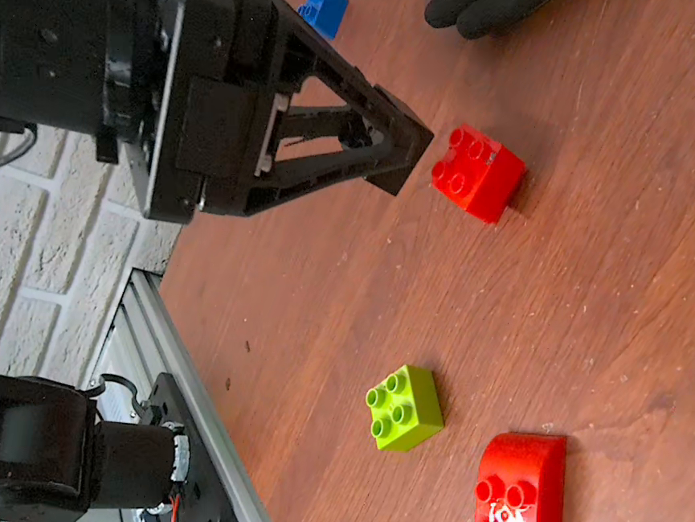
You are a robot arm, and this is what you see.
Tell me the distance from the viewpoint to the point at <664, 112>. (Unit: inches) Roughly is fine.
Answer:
8 in
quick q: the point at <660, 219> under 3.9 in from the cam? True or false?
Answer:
False
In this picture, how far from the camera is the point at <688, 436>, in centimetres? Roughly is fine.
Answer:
17 cm
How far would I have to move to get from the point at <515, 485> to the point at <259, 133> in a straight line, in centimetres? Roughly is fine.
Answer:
15 cm
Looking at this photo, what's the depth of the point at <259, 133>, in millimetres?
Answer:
191 mm
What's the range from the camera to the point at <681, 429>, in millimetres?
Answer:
169 mm
